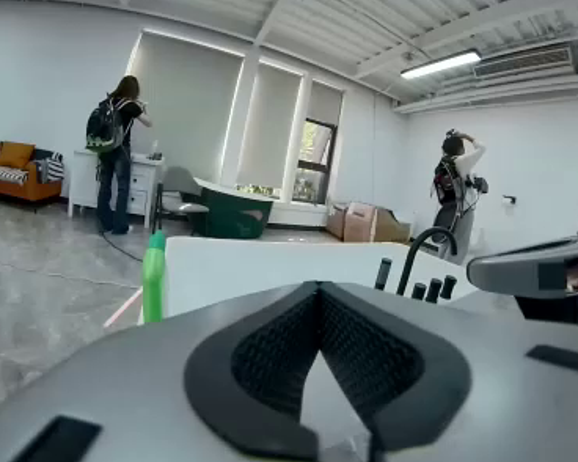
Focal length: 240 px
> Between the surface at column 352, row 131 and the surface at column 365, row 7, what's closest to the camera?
I'd say the surface at column 365, row 7.
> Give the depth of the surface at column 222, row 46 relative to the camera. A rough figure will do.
It's roughly 9 feet from the lens.
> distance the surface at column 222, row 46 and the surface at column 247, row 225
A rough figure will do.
Around 8 feet, point to point.
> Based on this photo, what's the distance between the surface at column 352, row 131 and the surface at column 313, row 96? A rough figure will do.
~3 feet
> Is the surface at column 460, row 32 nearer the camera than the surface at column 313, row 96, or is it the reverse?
The surface at column 460, row 32 is closer to the camera.
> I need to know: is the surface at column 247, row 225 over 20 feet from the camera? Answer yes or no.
no
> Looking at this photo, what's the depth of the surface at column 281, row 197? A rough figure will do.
Close to 12 feet.
